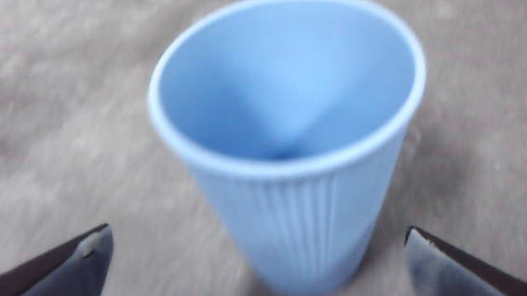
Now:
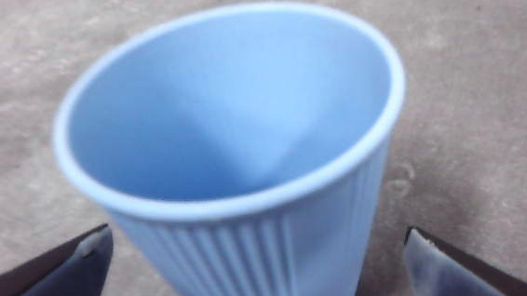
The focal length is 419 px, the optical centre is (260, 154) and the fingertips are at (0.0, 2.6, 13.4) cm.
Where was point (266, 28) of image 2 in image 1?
[305, 16]
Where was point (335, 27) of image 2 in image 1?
[365, 17]
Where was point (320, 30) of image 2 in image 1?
[351, 19]
